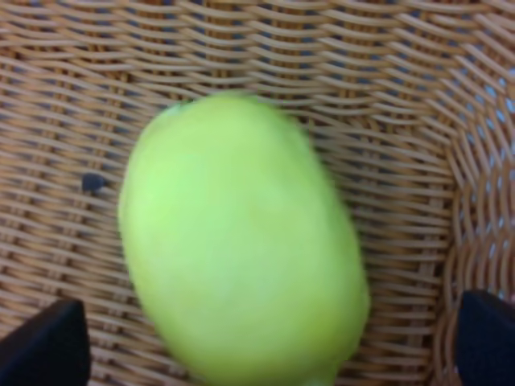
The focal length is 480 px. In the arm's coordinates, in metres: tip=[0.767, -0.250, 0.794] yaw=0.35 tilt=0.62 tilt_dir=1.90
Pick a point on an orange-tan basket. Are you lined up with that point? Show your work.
Orange-tan basket: pixel (383, 134)
Spot straight below the gripper: (266, 316)
Gap right in the picture ≈ 0.048 m
Gap up in the picture ≈ 0.070 m
Picture right, in the arm's axes = (cos(yaw), sin(yaw)) = (cos(0.35), sin(0.35)) = (0.939, 0.343)
Picture up, in the arm's axes = (-sin(yaw), cos(yaw)) = (-0.343, 0.939)
Move = gap right × picture right + gap up × picture up = 0.048 × (0.939, 0.343) + 0.070 × (-0.343, 0.939) = (0.021, 0.082) m
New position = tip + move = (0.767, -0.250) + (0.021, 0.082) = (0.788, -0.168) m
Length of the move = √(0.021² + 0.082²) = 0.085 m
Lined up (within 0.02 m)? 0.085 ≥ 0.02, so no
